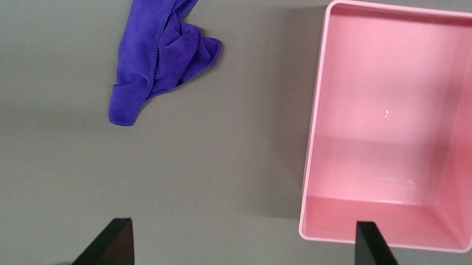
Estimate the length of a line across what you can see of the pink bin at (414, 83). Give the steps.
True size ≈ 32.9 cm
Edge pixels: (399, 246), (428, 10)
Size in pixels = √((428 − 399)² + (246 − 10)²) = 238 px
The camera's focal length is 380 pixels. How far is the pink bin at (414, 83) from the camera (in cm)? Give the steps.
Depth = focal length × true size / size in pixels = 380 × 32.9 / 238 = 52.5 cm
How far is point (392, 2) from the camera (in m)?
0.531
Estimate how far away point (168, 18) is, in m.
0.516
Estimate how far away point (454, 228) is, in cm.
54.7
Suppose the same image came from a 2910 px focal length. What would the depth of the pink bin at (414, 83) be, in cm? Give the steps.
Depth = focal length × true size / size in pixels = 2910 × 32.9 / 238 = 402.3 cm
